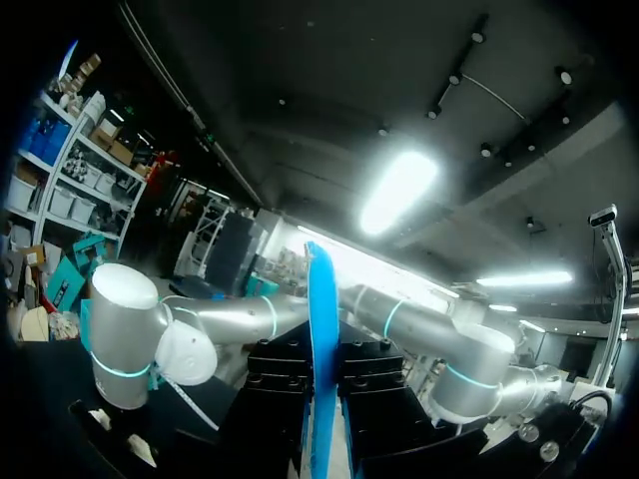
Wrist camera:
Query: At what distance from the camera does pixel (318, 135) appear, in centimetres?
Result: Pixel (318, 135) sits about 290.4 cm away.
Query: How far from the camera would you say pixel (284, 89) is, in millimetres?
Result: It's roughly 2246 mm from the lens.
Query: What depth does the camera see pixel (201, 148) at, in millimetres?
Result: 3253 mm.
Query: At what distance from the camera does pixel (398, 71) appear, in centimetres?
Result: I'd estimate 140.8 cm.
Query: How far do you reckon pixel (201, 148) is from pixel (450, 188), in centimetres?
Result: Around 440.4 cm.
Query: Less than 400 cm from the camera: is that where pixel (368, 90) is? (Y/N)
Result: Y
